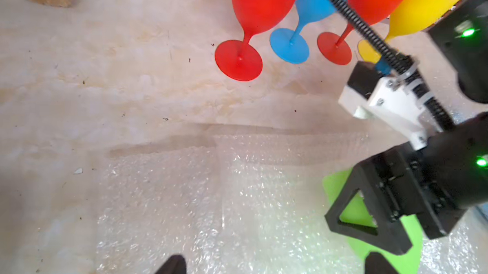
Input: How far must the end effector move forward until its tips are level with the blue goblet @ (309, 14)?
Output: 14.2 inches.
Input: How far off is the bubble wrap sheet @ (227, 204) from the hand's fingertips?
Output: 9.0 inches.
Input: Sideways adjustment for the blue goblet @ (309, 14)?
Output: 2.1 inches to the right.
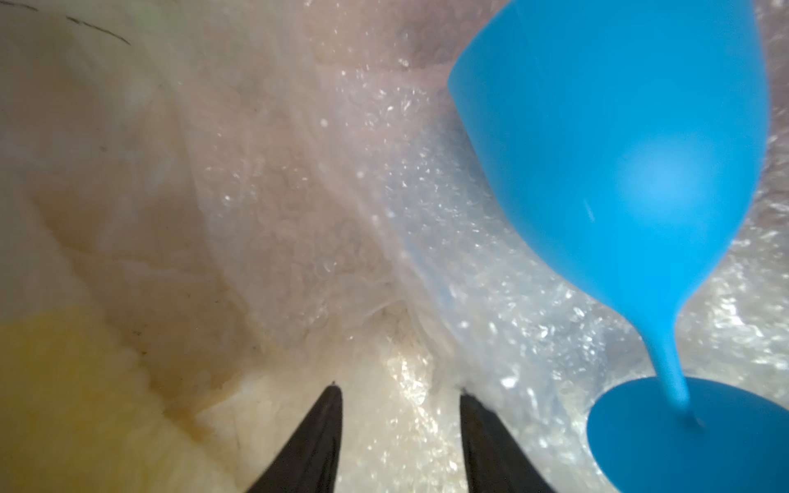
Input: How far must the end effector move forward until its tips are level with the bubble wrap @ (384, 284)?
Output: 1.9 inches.
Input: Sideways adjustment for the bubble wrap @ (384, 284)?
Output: 0.3 inches to the left.
